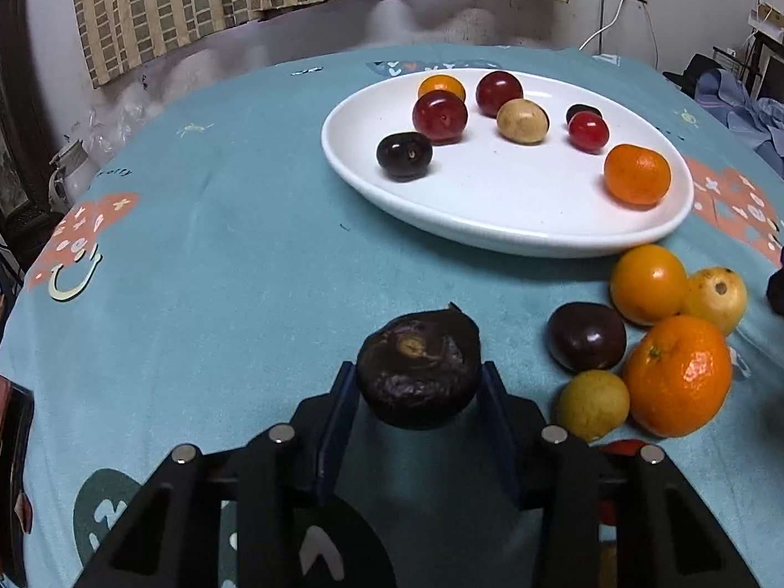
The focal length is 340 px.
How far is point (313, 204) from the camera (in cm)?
19.5
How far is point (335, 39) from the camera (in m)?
0.77
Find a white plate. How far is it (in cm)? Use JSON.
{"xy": [506, 230], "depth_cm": 12.8}
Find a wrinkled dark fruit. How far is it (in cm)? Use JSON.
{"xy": [418, 369], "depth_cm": 10.5}
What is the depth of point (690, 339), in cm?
8.7
